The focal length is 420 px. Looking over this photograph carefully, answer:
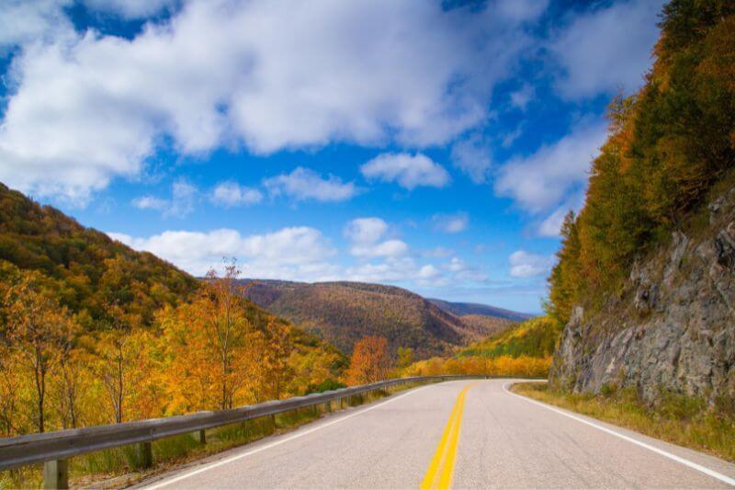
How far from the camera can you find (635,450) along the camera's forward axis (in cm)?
691

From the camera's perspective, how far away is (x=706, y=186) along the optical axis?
14.7 metres

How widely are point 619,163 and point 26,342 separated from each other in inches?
1007

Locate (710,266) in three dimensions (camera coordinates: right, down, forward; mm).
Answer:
(9455, 582, 11664)

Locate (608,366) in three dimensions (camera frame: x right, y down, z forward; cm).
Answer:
(1001, 503, 1756)

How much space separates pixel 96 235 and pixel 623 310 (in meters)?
73.9

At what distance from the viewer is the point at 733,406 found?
8.66m

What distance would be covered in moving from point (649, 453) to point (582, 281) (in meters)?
25.1

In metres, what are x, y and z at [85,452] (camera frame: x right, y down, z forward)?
(-3.65, 2.69, 5.49)

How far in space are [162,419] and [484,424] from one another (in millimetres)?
7113

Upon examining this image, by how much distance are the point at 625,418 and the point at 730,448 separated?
14.7ft

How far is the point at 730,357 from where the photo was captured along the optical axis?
947 cm

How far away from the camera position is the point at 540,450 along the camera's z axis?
6.82 m

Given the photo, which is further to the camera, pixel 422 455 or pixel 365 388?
pixel 365 388

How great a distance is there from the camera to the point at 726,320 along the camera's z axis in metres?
10.1

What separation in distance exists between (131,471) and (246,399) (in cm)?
2095

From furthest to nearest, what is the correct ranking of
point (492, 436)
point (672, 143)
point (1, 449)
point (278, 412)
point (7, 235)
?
point (7, 235)
point (672, 143)
point (278, 412)
point (492, 436)
point (1, 449)

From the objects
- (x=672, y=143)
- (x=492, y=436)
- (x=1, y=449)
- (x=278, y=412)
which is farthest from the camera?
(x=672, y=143)

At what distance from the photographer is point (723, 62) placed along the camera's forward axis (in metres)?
12.5

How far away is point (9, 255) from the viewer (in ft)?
150

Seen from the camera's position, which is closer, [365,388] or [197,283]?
[365,388]

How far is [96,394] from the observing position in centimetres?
2517

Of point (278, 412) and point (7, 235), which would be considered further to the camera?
point (7, 235)
